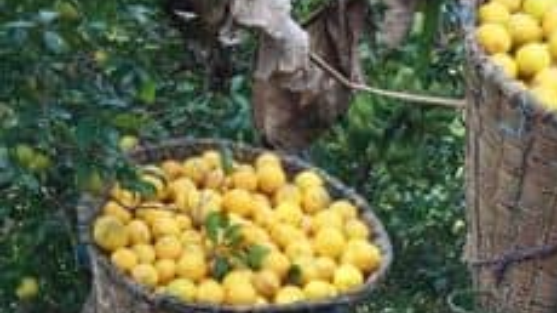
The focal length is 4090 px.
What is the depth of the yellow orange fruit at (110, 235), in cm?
1099.2
